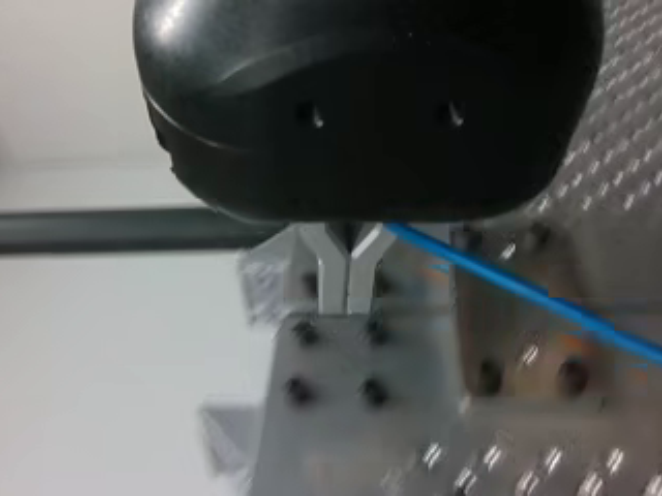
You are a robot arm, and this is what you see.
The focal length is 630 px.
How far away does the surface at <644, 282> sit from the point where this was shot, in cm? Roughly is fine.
28
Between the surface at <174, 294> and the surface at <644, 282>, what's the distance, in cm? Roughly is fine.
111
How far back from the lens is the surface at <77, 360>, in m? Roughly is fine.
1.16
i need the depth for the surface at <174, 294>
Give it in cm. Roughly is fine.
128
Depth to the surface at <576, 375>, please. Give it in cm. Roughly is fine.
24
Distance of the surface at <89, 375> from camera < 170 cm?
yes
